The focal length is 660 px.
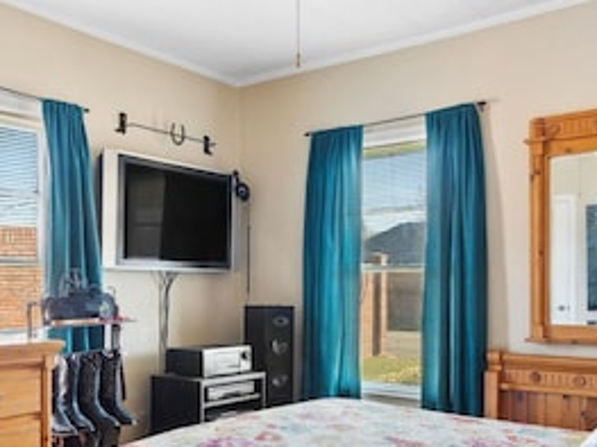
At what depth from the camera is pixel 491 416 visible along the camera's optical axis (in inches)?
146

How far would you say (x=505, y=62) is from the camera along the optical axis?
4004 mm

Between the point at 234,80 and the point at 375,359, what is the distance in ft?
7.30

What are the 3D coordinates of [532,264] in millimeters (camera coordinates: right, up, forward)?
(1208, -242, 3792)

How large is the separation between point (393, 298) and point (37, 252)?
2.20m

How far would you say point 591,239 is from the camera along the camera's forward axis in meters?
3.69

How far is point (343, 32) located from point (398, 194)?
102 cm

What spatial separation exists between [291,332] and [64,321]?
1.65 metres

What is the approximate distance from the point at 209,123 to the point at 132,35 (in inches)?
36.1

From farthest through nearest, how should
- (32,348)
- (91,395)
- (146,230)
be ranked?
1. (146,230)
2. (91,395)
3. (32,348)

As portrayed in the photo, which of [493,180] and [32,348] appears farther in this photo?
[493,180]

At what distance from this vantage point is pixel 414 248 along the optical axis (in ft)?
13.9

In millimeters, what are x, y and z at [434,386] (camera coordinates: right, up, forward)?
(747, -943, 3857)

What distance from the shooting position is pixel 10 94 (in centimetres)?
334

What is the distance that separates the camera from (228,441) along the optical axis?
2020 mm

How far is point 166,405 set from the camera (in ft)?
12.5

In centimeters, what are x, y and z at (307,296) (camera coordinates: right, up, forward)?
(4, -49, 441)

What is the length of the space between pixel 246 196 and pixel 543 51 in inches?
78.3

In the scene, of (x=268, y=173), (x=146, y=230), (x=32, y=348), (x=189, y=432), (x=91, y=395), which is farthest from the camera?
(x=268, y=173)

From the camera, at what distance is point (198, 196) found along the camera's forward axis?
4327mm

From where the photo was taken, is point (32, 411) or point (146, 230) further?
point (146, 230)

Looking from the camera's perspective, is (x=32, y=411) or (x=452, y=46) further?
(x=452, y=46)

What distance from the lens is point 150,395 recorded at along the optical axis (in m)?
3.95
